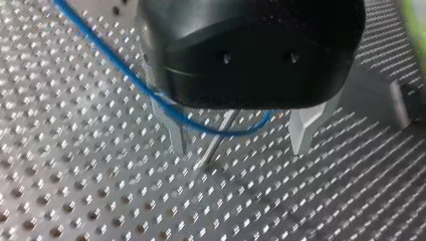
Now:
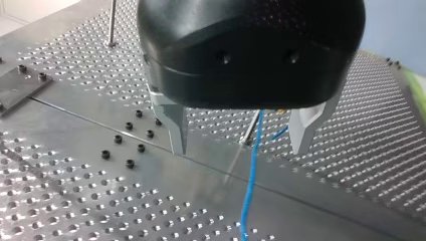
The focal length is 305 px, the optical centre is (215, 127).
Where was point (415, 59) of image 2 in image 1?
out of view
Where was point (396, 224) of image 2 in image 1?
[363, 78]
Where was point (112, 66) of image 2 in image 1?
out of view
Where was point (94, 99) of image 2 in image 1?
out of view
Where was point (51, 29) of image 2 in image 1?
out of view
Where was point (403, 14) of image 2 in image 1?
out of view
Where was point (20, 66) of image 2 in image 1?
out of view
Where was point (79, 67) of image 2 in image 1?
out of view
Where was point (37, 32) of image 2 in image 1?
out of view
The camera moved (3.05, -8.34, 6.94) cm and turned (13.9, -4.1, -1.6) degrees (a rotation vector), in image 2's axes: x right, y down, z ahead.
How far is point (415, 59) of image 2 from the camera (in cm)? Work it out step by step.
Match in image 1: out of view, so can't triangulate
Depth ≈ 119.6 cm
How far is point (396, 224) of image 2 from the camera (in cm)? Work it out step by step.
Match in image 1: (363, 78)
Lens distortion: small
Without the rotation = (363, 78) rotated by (-13.9, 4.1, 1.6) degrees = (390, 157)
Shift in y = 157 - 224 = -67 px
Pixels from centre = 157 - 127 = 30 px
Depth = (focal length × move down - pixels from centre × move ahead) / shift = (305 × (-8.34) - 30 × 6.94) / (-67) = (-2543.7 - 208.2) / (-67) = -2751.9 / (-67) = 41.1 cm
